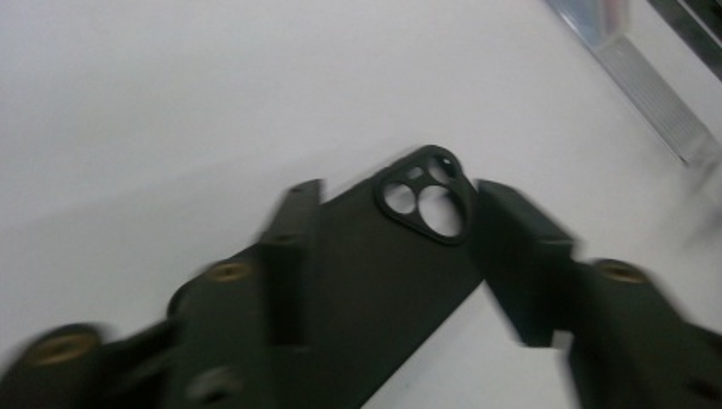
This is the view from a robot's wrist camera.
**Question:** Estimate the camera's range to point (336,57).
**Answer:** 0.229 m

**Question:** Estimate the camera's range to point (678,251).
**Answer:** 0.282 m

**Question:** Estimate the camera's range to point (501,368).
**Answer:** 0.185 m

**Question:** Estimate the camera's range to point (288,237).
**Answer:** 0.078 m

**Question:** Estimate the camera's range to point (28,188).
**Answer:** 0.138 m

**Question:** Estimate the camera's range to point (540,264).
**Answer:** 0.076 m

